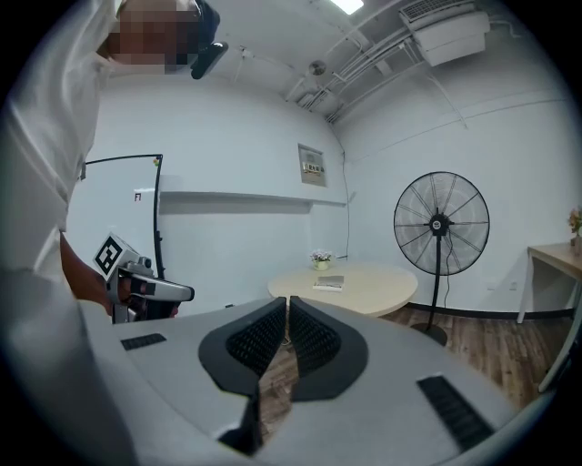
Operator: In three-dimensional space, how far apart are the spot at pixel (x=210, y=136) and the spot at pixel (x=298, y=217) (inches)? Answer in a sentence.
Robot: As the crow flies, the spot at pixel (x=210, y=136) to the spot at pixel (x=298, y=217) is 52.7 in.
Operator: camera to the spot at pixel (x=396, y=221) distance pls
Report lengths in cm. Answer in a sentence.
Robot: From the lens, the spot at pixel (x=396, y=221) is about 106.0 cm away.
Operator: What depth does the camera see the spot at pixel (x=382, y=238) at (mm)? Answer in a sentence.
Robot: In camera coordinates, the spot at pixel (x=382, y=238) has a depth of 1688 mm.
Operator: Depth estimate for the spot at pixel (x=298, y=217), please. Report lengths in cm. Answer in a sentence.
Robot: Along the camera's viewing axis, the spot at pixel (x=298, y=217) is 173.9 cm out.
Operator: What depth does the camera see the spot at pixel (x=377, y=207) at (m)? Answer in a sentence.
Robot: From where the picture was taken, the spot at pixel (x=377, y=207) is about 1.720 m away.
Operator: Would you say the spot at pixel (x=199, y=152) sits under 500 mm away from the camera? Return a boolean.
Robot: False
